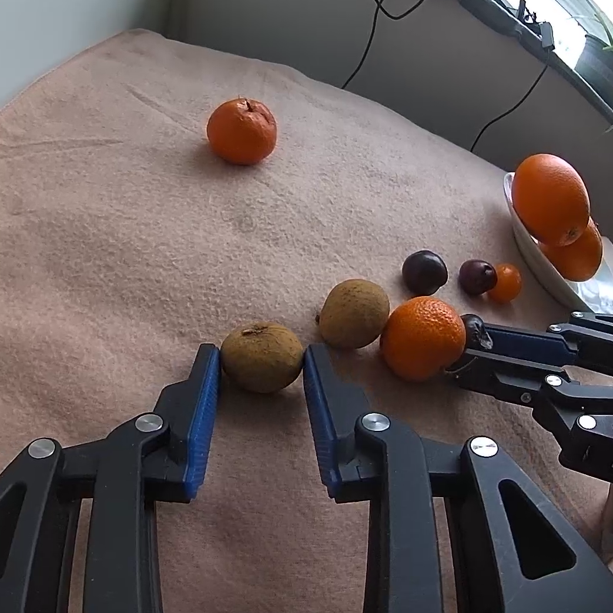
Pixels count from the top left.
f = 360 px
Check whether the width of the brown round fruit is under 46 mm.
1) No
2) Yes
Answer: 2
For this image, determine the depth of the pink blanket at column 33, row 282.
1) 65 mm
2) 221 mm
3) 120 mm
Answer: 3
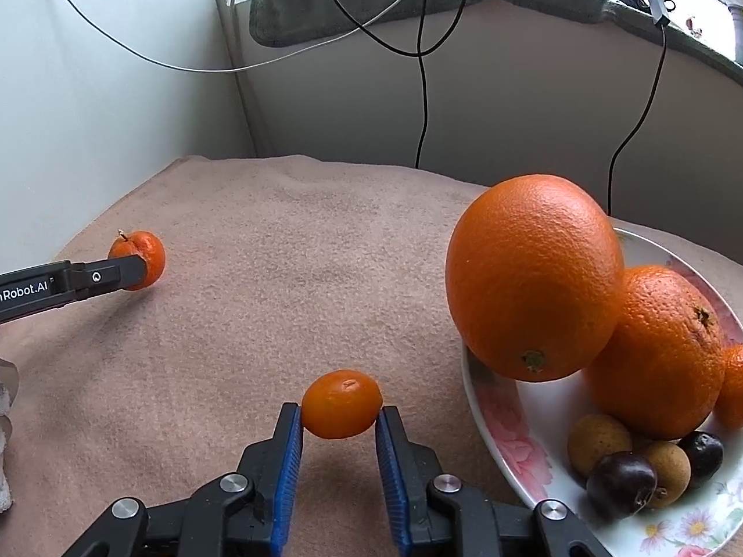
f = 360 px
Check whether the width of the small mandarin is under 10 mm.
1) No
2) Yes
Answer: 1
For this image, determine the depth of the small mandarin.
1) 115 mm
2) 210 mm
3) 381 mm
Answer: 1
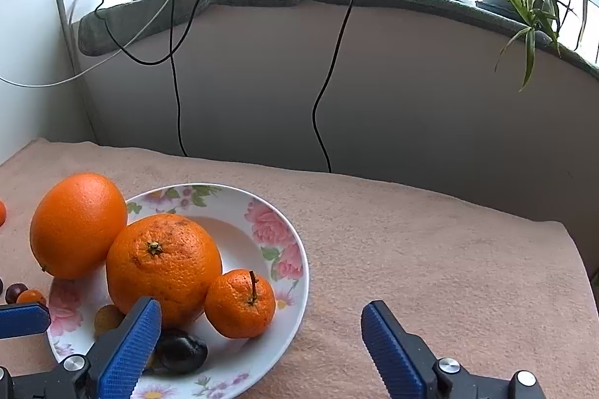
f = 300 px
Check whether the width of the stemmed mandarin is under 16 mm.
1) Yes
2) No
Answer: 2
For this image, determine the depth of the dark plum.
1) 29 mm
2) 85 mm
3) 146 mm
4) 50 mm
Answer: 3
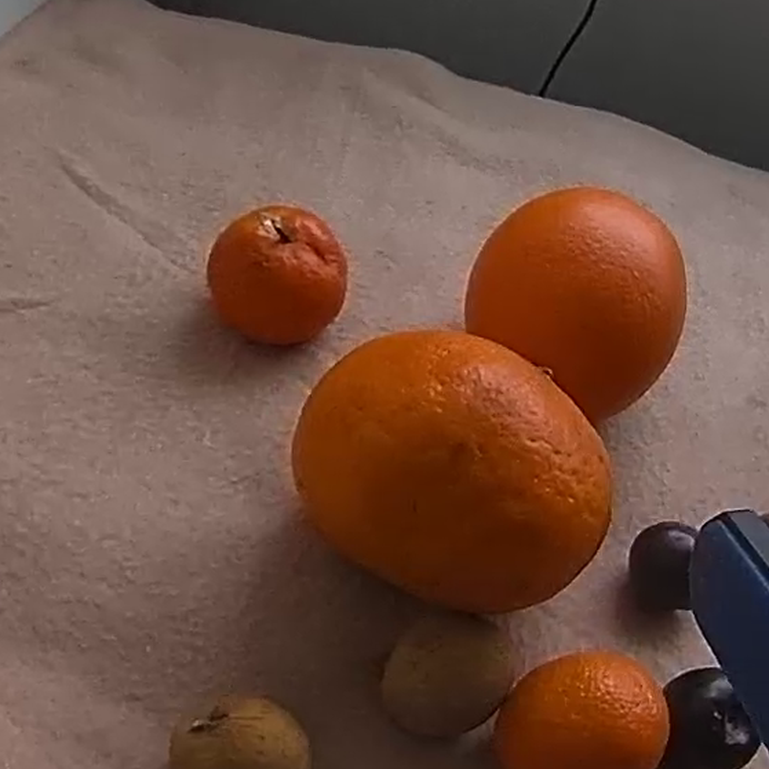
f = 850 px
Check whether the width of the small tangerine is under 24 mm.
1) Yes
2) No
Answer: 2
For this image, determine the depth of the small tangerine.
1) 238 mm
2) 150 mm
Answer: 1
